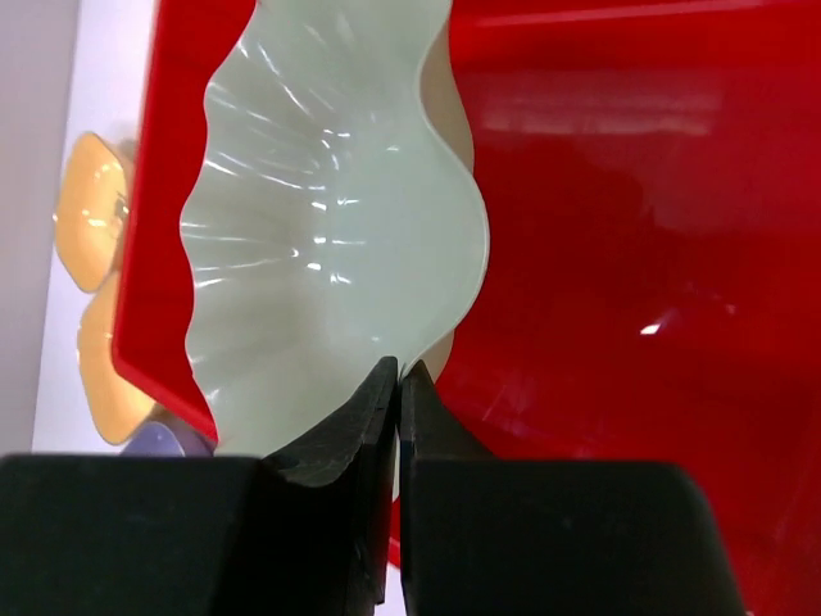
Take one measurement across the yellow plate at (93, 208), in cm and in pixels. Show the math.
True size ≈ 14.7 cm
Opposite edges: (75, 282), (107, 144)
Size in pixels = √((107 - 75)² + (282 - 144)²) = 142 px
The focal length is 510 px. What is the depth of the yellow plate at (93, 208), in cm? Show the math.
Depth = focal length · true size / size in pixels = 510 · 14.7 / 142 = 52.8 cm
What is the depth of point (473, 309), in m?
0.284
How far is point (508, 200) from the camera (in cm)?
27.4
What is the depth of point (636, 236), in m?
0.236
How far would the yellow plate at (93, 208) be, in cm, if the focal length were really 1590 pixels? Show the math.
Depth = focal length · true size / size in pixels = 1590 · 14.7 / 142 = 164.6 cm
